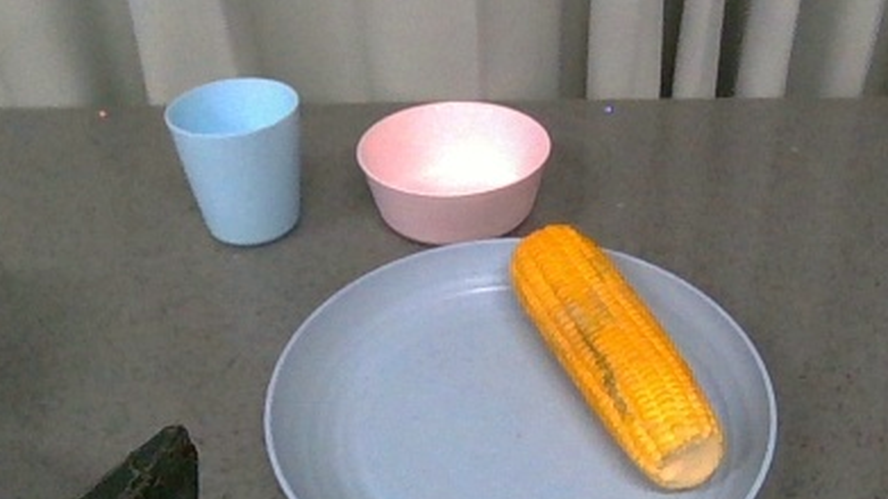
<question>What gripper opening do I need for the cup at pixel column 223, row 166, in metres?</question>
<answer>0.065</answer>
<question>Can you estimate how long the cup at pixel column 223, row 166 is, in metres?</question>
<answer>0.101</answer>
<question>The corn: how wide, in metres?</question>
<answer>0.046</answer>
